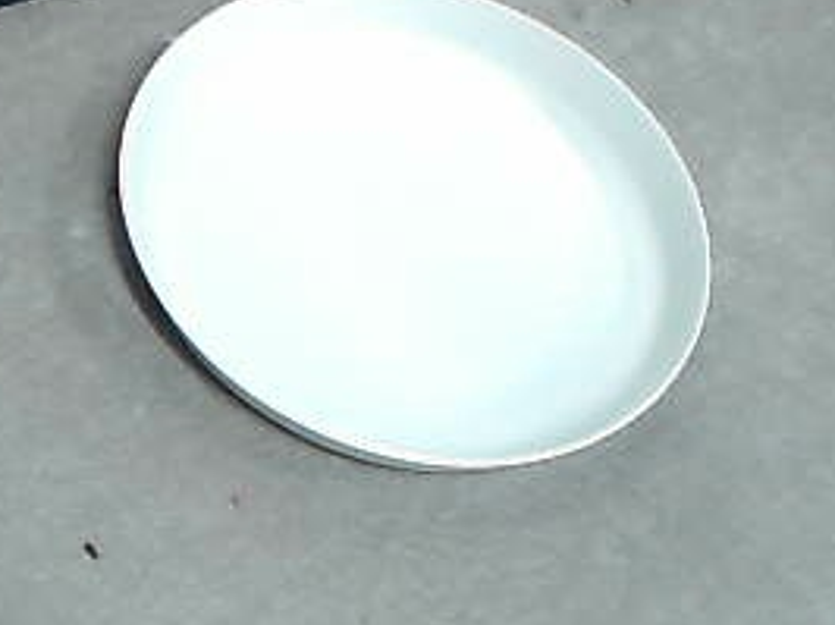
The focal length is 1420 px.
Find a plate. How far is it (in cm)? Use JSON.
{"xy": [412, 218], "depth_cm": 44.9}
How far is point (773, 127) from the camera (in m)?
0.504
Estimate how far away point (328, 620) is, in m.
0.383
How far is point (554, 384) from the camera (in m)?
0.429
